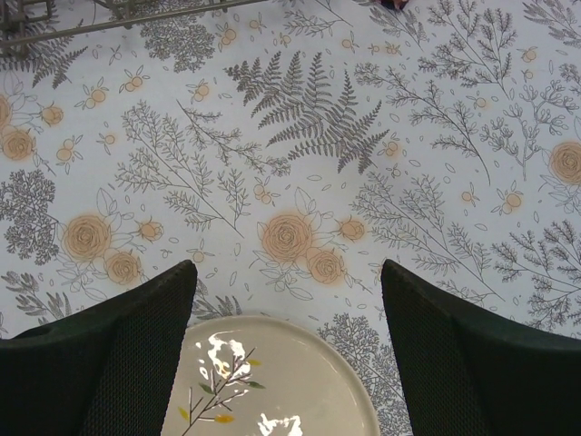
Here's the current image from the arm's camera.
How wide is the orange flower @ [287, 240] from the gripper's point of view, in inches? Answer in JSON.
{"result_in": 1.6}
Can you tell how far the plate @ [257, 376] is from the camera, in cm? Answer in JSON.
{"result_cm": 28.4}
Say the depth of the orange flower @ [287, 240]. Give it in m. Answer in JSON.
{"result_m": 0.306}
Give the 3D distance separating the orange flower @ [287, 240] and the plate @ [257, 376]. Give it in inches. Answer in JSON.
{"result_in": 4.4}
